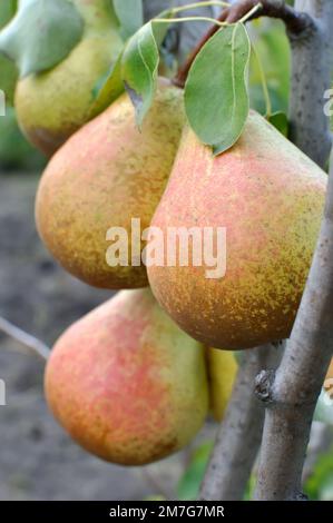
<question>In this picture, how far from the camera is the pear seen at 253,230? Reply in plain English.</question>
<answer>576 mm from the camera.</answer>
<question>For this image, is the green leaf seen at 219,88 less than 300 mm away from the camera? True or false?</question>
<answer>false</answer>
<question>How far back from the lens is point 19,51? Reply in plain English.</question>
<answer>737 mm.</answer>
<question>Give the depth of point 158,266 relative to the camera. Reply in plain English.</question>
<answer>Its depth is about 604 mm.</answer>
<question>What's the distance from my viewpoint to point 304,380? Reply in plain English.</question>
<answer>About 551 mm.</answer>
<question>What's the range from the camera to point 240,280? Reply in plain English.</question>
<answer>Point 240,280 sits about 581 mm away.</answer>
<question>distance from point 304,380 to the pear seen at 253,230? Reply in plain English.</question>
<answer>I'd say 64 mm.</answer>
